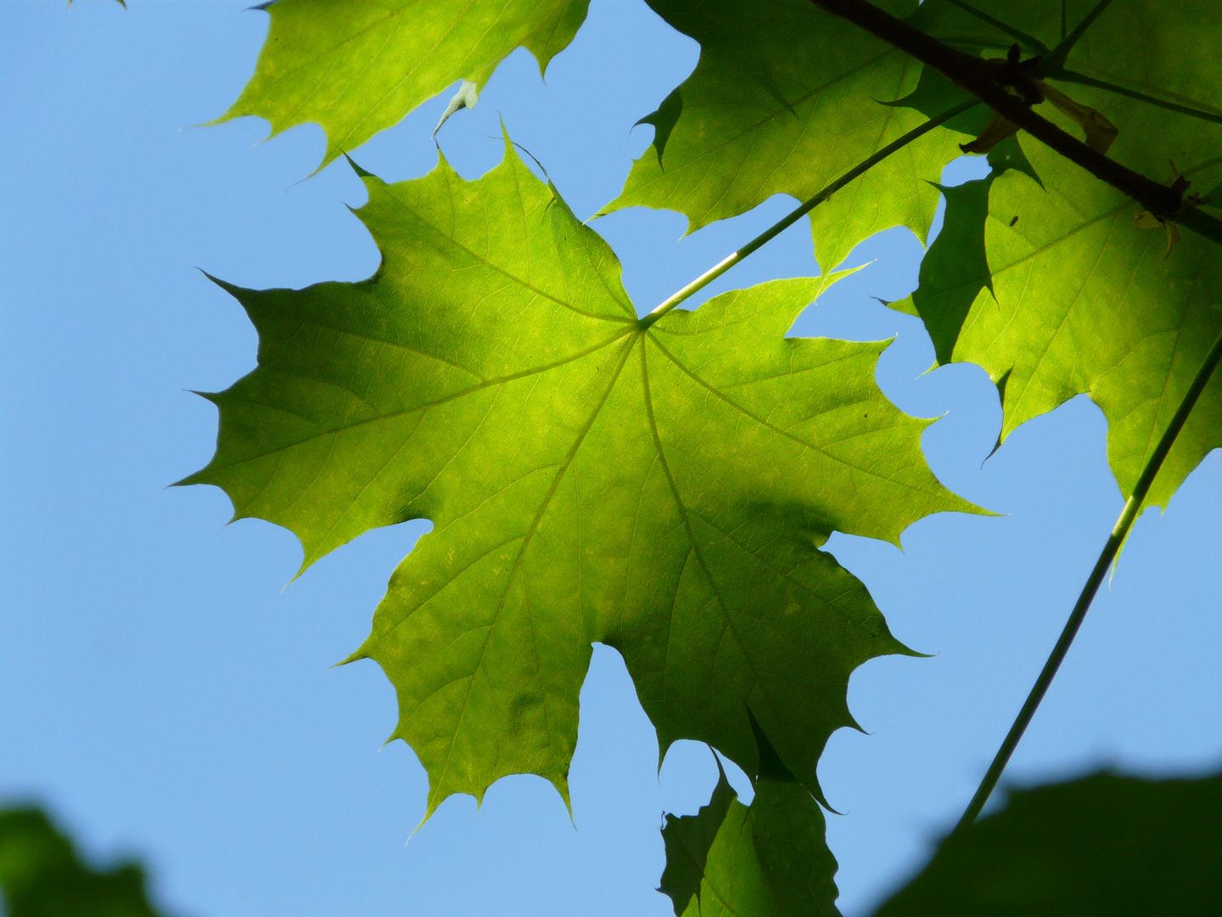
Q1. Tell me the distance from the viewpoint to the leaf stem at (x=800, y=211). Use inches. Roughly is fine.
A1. Close to 9in.

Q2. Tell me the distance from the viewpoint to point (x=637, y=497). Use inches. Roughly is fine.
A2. Close to 10in.

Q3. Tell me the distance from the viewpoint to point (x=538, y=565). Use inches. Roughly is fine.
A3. Close to 10in.

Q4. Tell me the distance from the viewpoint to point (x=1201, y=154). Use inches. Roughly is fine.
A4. Close to 10in.

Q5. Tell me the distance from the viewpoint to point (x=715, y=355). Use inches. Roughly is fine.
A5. Close to 10in.

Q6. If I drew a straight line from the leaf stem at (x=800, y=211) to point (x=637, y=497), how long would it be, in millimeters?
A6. About 66mm, straight-line.

